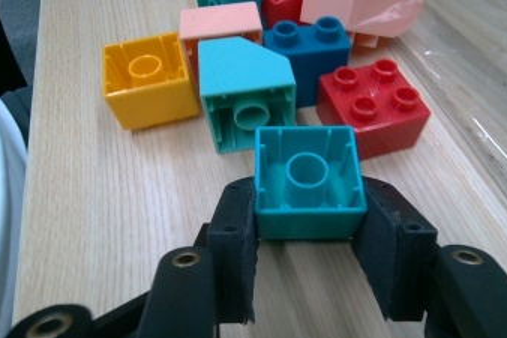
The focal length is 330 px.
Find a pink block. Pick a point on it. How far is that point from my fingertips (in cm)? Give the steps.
Where the fingertips would meet: pixel (304, 205), depth ≈ 11.2 cm
Pink block: pixel (216, 21), depth ≈ 12.6 cm
Forward = object depth - fingertip depth = 12.6 - 11.2 = 1.4 cm
Right of the fingertips ≈ -3.3 cm
Down from the fingertips ≈ -7.0 cm
Straight-line distance = sqrt(forward^2 + right^2 + down^2) = sqrt(1.4^2 + (-3.3)^2 + (-7.0)^2) = 7.9 cm
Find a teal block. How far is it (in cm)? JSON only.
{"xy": [246, 78], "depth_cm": 10.8}
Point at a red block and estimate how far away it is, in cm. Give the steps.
Position in the image: (368, 101)
Edges: (321, 121), (419, 95)
Size in the image = sqrt((419 - 321)^2 + (121 - 95)^2) = 101 px
True size ≈ 3.8 cm
Distance from the camera = focal length * true size / size in the image = 330 * 3.8 / 101 = 12.4 cm
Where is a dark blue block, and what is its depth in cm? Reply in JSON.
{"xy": [315, 45], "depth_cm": 12.3}
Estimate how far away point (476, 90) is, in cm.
14.7
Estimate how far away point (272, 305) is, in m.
0.100
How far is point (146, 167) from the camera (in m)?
0.128
